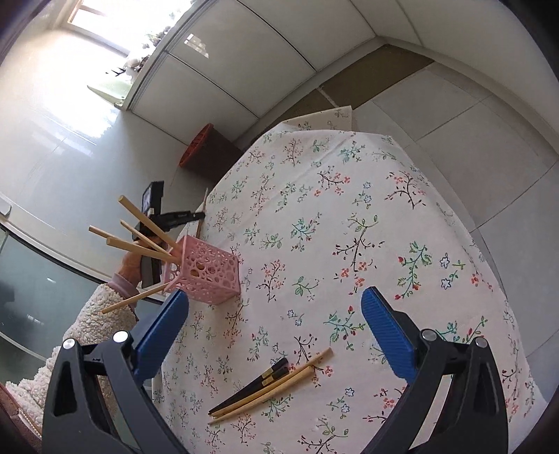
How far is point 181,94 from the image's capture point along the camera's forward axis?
0.863m

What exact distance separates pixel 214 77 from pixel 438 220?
1093mm

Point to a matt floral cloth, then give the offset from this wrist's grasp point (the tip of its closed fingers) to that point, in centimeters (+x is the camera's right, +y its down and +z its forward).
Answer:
(349, 216), offset (8.2, -5.3, 10.4)

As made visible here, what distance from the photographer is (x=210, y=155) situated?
915 mm

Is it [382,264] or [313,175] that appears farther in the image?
[313,175]

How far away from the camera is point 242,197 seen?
0.414 meters

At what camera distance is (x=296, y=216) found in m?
0.295

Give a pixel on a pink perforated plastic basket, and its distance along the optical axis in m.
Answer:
[206,272], 0.292 m

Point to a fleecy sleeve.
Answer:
(94, 324)

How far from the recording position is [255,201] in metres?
0.381

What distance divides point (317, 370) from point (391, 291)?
0.355 ft

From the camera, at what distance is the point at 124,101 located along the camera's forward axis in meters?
0.786

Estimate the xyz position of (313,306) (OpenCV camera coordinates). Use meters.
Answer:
(0.041, 0.081, 0.220)

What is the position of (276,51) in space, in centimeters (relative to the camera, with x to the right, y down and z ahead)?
(0.5, -84.1, 75.2)

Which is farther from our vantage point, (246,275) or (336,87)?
(336,87)

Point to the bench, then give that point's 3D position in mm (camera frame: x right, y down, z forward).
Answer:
[367, 223], at (97, -8, 214)

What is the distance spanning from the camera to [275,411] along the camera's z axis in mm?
185

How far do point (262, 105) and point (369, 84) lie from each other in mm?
562

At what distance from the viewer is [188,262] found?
27.5 cm

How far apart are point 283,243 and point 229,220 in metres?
0.166

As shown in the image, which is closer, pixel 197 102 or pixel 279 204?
pixel 279 204
